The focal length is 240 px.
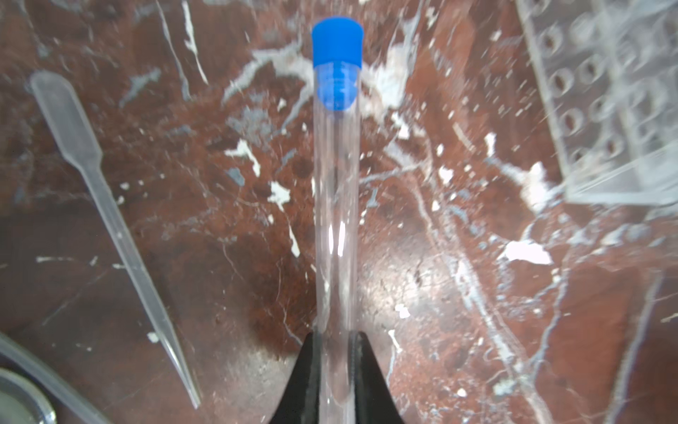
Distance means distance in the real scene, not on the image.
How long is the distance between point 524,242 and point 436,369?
7.8 centimetres

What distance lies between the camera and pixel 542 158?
0.408 feet

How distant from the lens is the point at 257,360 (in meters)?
0.114

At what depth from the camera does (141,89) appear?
0.334 feet

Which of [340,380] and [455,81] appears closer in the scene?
[340,380]

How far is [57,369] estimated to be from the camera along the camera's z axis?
104 mm

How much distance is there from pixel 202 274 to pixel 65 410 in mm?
80

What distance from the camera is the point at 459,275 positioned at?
123 millimetres

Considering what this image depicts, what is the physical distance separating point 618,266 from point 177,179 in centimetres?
23.5

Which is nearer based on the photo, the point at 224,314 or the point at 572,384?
the point at 224,314

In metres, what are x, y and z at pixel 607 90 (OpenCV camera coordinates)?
(0.140, -0.058, 0.123)

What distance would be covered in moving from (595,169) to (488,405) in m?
0.132

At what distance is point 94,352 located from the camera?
0.106m

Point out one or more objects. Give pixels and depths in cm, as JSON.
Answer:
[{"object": "soft pipette", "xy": [110, 205], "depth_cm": 10.3}]

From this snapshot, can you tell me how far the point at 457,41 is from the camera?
4.57 inches

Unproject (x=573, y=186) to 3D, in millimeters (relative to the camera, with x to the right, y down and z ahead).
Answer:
(125, -12, 126)

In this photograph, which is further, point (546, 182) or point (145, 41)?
point (546, 182)

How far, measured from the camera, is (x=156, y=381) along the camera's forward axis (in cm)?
10.9
